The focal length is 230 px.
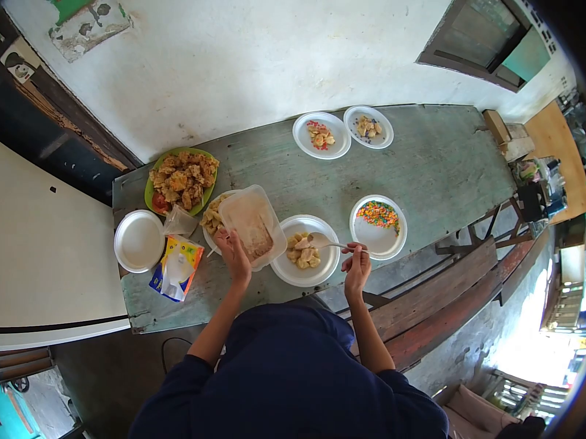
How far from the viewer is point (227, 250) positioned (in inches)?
17.44

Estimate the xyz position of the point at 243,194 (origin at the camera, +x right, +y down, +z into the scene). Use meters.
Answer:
(-0.115, -0.060, 0.515)

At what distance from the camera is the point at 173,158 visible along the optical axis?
26.24 inches

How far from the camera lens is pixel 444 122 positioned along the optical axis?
35.00 inches

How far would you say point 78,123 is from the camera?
1.172 ft

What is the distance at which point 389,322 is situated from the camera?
860mm

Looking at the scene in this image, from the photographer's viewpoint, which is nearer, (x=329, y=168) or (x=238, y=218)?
(x=238, y=218)

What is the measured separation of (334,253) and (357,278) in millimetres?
226

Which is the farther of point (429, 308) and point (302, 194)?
point (429, 308)

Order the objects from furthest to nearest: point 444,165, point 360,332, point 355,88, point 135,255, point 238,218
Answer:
point 444,165
point 355,88
point 135,255
point 238,218
point 360,332

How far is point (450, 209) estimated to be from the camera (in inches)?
29.98

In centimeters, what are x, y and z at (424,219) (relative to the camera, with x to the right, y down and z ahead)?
(50.0, -0.5, 75.2)

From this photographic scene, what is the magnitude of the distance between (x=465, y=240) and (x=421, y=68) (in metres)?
1.643

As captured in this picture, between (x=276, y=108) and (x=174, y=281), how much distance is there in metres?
0.629

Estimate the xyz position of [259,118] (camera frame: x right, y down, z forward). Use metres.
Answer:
(-0.108, -0.351, 0.722)

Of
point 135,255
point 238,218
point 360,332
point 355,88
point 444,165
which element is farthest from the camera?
point 444,165

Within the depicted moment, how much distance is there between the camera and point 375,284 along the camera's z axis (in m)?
1.458

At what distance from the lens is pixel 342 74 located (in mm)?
608

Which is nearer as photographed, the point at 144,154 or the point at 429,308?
the point at 144,154

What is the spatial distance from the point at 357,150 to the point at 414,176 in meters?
0.252

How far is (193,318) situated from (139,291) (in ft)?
0.687

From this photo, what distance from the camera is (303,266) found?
641mm

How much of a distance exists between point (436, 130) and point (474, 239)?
119.7 centimetres
